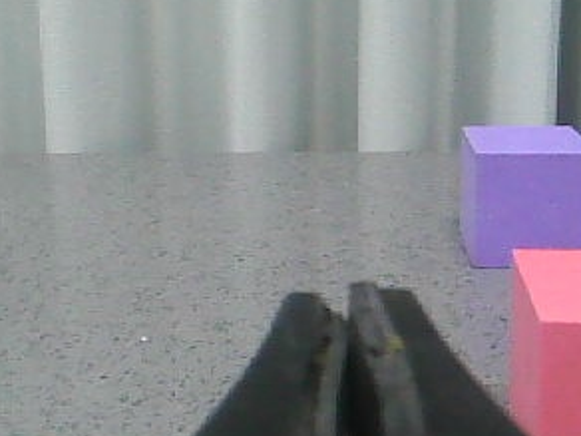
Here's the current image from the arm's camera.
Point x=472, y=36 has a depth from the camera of 70.9 cm.
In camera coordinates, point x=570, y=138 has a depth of 49.3 cm.
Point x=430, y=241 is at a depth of 52.4 cm.
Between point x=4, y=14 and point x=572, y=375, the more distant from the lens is point x=4, y=14.
